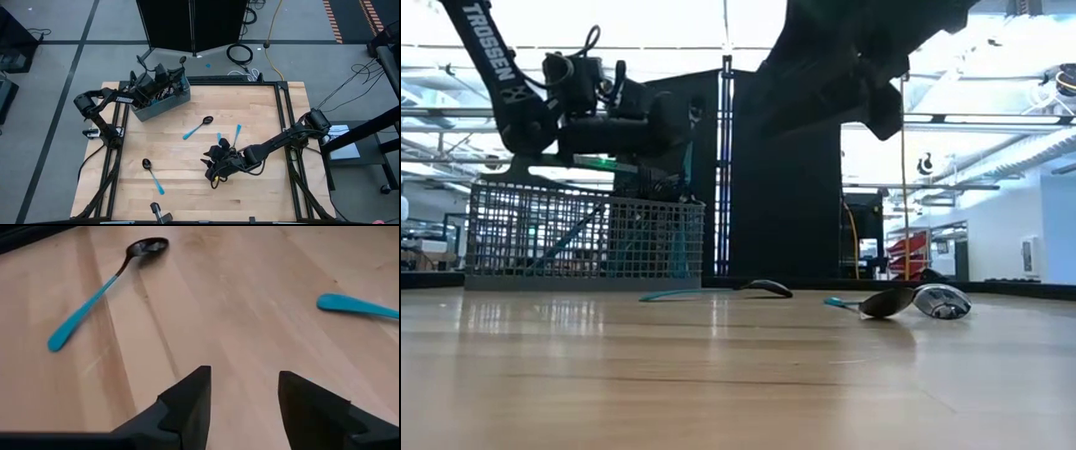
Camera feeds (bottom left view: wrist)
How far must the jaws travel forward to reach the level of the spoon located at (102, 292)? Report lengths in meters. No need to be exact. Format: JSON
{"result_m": 0.24}
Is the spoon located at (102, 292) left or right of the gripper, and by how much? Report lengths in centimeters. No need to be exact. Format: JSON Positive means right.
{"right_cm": -16}
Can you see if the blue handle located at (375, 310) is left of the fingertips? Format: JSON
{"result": false}
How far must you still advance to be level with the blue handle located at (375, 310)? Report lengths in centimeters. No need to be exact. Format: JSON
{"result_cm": 15}
